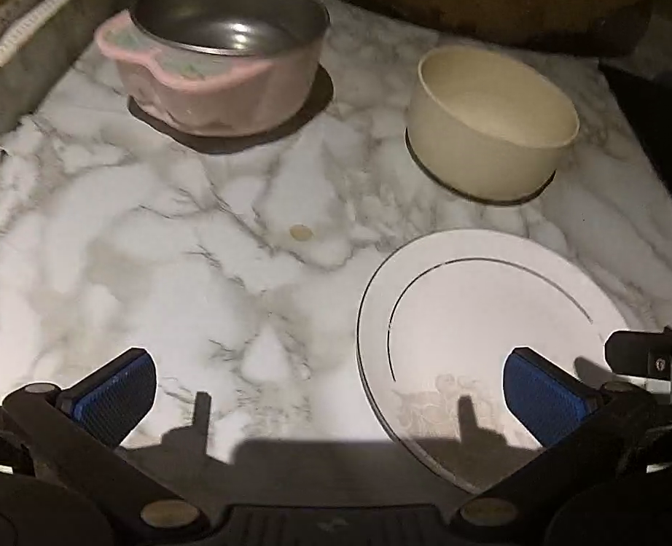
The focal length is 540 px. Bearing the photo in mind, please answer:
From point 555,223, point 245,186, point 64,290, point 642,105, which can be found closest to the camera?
point 64,290

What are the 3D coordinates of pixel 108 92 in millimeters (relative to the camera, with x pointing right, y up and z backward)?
(-162, 126, -348)

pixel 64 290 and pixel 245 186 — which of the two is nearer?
pixel 64 290

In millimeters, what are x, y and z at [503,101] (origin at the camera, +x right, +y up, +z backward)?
(125, 125, -377)

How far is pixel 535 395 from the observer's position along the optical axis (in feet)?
0.401

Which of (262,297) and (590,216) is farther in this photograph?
(590,216)

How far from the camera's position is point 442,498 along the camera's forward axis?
8.63 inches

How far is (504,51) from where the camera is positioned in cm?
50.4

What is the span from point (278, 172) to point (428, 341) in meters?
0.139

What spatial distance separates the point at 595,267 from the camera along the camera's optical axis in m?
0.329

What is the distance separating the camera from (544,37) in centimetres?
49.9

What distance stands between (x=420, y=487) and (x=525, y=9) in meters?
0.452

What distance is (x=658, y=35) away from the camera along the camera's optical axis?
0.571m

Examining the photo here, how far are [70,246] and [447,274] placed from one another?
0.203m

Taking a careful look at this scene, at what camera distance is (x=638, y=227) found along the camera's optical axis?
0.367 metres

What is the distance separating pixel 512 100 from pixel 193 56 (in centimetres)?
23.3

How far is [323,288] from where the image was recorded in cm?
28.0

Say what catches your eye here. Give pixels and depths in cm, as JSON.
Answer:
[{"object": "marble desk", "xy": [81, 247], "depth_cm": 26.5}]
